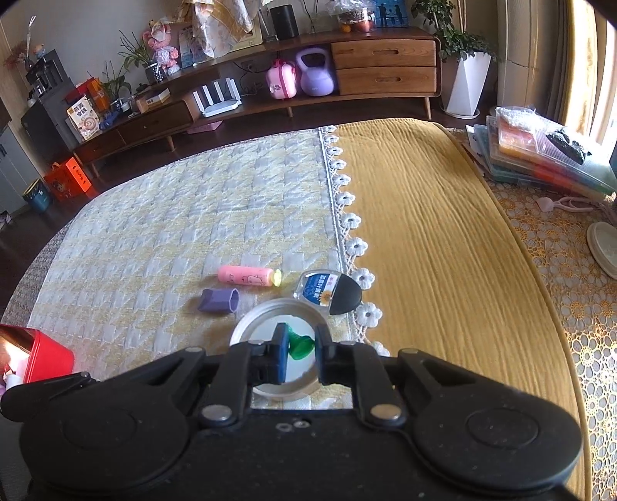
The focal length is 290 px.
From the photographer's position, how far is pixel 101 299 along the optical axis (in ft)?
0.968

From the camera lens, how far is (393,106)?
4.297 ft

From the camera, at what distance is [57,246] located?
1.408 ft

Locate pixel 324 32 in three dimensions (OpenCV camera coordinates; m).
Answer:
(0.116, -1.246, 1.179)

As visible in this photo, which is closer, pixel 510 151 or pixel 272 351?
pixel 272 351

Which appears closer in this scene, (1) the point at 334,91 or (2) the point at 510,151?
(2) the point at 510,151

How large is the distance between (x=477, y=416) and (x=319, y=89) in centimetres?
148.4

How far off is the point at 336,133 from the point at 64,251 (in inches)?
20.09

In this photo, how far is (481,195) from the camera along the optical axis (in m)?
0.268

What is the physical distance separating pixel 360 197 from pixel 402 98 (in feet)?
4.510

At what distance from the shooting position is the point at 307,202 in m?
0.313

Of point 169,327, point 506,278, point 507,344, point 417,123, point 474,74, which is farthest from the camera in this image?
point 474,74

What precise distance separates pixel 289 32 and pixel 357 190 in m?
1.454

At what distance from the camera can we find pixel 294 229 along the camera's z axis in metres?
0.293

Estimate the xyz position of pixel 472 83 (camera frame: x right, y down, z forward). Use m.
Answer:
(0.850, -0.899, 1.045)

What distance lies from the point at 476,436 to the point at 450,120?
1.595 metres

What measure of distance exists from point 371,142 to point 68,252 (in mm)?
529

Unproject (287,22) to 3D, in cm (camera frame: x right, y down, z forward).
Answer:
(-8.0, -127.7, 113.1)

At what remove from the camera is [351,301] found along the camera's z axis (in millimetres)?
217

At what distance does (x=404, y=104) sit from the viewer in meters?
1.295

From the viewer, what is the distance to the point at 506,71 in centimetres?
92.9

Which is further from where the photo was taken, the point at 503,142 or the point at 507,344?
the point at 503,142

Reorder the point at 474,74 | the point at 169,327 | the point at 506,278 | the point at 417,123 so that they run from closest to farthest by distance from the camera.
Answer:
the point at 506,278 → the point at 169,327 → the point at 417,123 → the point at 474,74
